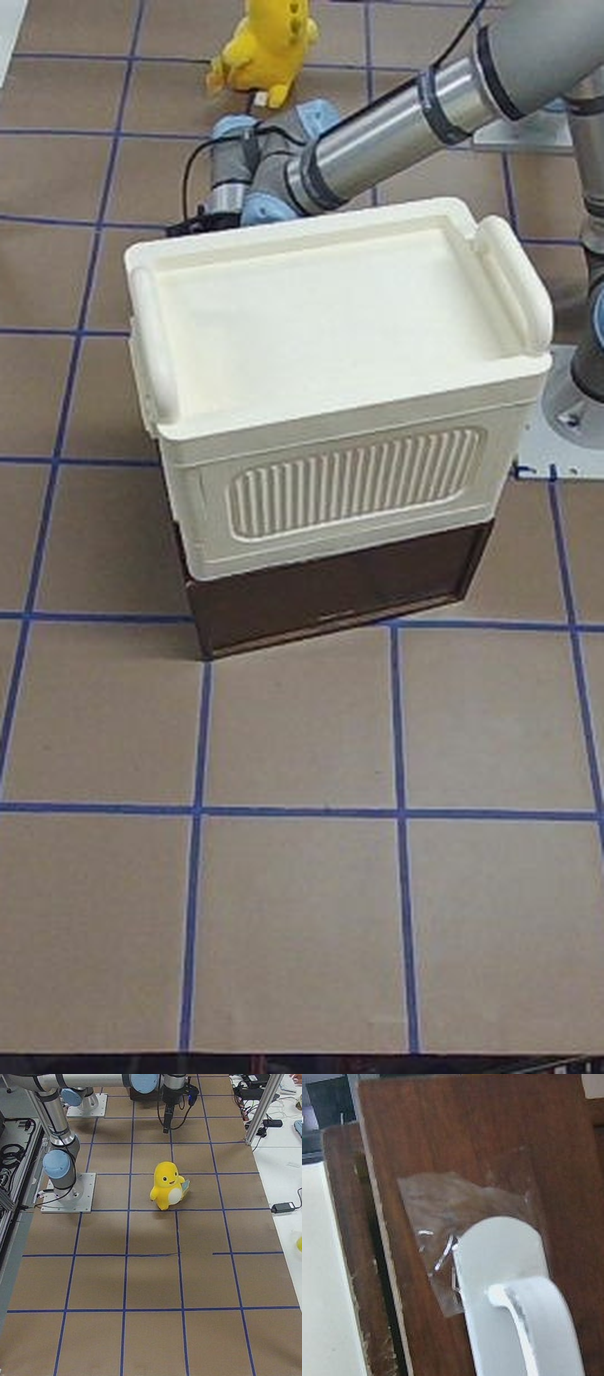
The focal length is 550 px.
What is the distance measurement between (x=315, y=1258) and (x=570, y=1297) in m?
0.114

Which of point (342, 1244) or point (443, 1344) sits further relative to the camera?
point (342, 1244)

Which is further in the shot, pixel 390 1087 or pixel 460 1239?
pixel 390 1087

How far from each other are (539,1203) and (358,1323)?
9.6 centimetres

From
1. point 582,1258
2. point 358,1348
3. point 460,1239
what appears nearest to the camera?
point 460,1239

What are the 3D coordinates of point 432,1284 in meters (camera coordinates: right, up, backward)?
(-0.007, -0.021, -0.193)

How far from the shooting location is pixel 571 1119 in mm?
218

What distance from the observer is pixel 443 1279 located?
0.191 m

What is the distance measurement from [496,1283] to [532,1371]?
0.136 ft

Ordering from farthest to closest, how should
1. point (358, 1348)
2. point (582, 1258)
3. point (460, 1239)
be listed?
1. point (358, 1348)
2. point (582, 1258)
3. point (460, 1239)

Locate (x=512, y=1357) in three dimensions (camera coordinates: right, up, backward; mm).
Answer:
(19, -42, -172)

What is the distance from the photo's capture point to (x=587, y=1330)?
0.676 ft

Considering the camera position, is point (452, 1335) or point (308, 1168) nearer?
point (452, 1335)

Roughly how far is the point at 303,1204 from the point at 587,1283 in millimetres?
130

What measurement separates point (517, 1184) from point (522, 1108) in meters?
0.030

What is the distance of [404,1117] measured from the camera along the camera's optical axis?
208 mm

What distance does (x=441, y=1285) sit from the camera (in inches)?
7.55

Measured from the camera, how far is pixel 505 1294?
0.525ft

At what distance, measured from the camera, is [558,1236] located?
8.21 inches

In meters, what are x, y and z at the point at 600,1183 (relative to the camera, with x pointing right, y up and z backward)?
(0.059, 0.017, -0.216)

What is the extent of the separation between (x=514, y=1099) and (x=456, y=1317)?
3.43 inches

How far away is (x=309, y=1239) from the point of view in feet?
0.829

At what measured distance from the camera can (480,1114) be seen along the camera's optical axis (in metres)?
0.212
